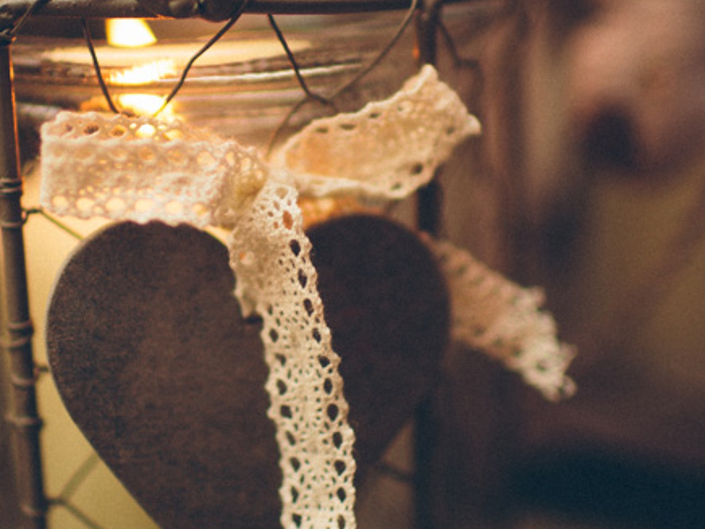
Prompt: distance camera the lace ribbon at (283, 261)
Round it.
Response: 24 centimetres

